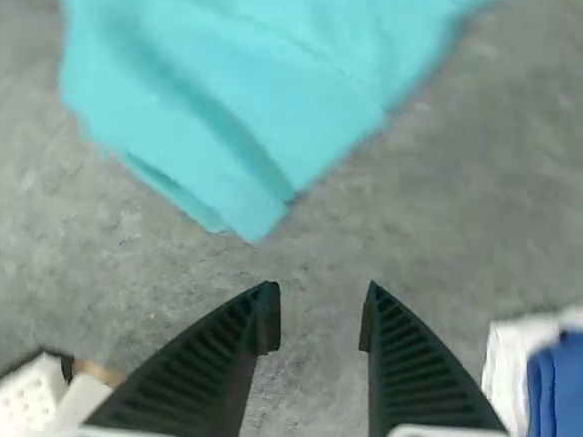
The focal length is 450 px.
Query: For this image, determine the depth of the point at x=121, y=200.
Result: 9.2 in
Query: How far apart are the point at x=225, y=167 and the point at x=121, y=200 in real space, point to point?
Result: 2.2 in
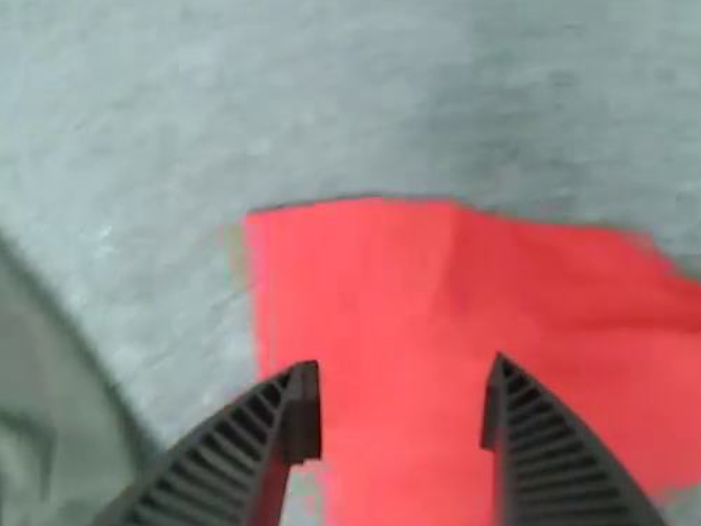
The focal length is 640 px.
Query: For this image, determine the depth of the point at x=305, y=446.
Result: 4.7 in
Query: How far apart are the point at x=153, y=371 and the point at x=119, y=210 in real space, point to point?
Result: 3.0 in
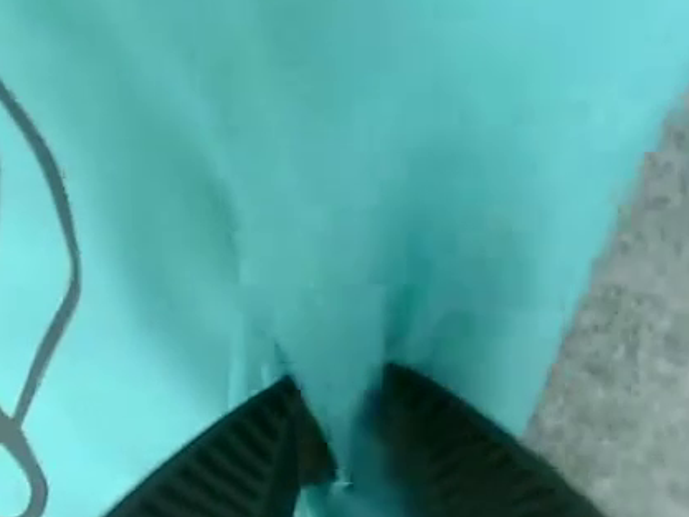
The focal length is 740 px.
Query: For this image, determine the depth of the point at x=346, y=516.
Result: 5.3 in
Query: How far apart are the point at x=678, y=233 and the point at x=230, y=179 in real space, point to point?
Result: 3.2 in
